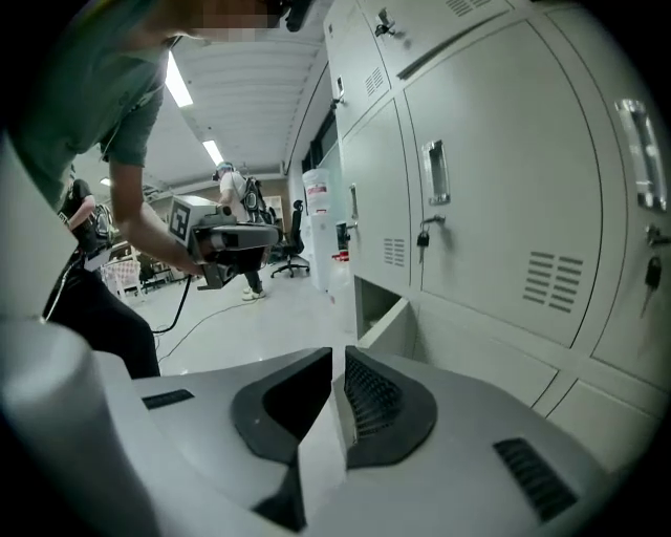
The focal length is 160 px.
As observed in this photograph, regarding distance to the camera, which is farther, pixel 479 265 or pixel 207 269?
pixel 207 269

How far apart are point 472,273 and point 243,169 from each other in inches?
204.25

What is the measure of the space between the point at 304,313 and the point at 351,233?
1.014 m

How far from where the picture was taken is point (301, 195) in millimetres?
3694

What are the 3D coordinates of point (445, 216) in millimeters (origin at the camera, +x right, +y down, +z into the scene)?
(175, -87, 219)

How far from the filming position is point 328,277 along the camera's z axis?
67.21 inches

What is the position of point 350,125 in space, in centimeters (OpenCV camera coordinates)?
(4.4, -44.8, 38.7)

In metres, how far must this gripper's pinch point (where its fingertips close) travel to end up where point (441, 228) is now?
0.252

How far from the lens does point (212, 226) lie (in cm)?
20.9

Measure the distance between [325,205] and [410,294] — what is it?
1.526 meters

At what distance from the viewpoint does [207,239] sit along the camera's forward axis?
205 millimetres

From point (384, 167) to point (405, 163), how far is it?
0.213ft

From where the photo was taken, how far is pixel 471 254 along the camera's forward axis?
0.191 meters

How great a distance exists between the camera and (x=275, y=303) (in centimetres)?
158.4

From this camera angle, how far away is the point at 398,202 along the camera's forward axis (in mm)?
306

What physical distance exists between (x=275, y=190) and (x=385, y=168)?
483.5cm

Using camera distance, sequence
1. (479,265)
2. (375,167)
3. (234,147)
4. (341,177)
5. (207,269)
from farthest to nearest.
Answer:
(234,147)
(341,177)
(375,167)
(207,269)
(479,265)

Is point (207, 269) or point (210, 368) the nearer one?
point (207, 269)

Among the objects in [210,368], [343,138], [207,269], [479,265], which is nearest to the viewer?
[479,265]

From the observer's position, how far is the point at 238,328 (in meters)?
1.150

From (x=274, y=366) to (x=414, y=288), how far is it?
313mm

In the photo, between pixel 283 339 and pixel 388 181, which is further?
pixel 283 339

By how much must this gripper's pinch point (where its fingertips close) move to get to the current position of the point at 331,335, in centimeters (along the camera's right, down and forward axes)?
(-2.4, 38.1, 91.4)

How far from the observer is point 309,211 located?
165.7 cm

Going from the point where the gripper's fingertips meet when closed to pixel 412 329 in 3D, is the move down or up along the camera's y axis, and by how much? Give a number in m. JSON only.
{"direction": "down", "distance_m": 0.083}

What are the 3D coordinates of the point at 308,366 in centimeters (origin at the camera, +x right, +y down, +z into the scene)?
(-1.6, 5.5, 8.2)

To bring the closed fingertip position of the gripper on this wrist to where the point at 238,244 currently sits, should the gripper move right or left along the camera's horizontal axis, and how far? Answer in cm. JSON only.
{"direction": "left", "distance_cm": 13.6}
